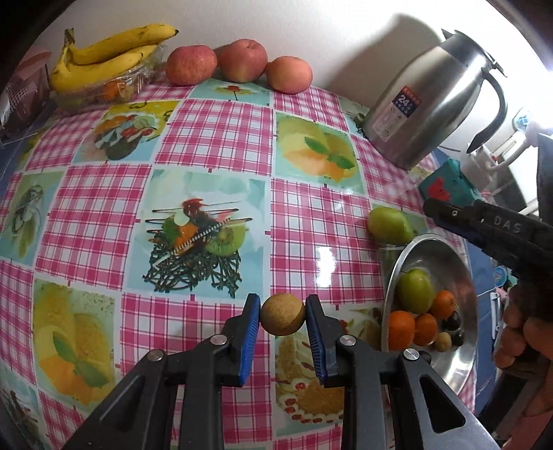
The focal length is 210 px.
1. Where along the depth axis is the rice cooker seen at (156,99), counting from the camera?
I can't tell, because I don't see any rice cooker.
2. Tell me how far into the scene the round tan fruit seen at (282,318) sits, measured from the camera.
~4 inches
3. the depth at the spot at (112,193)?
~6 inches
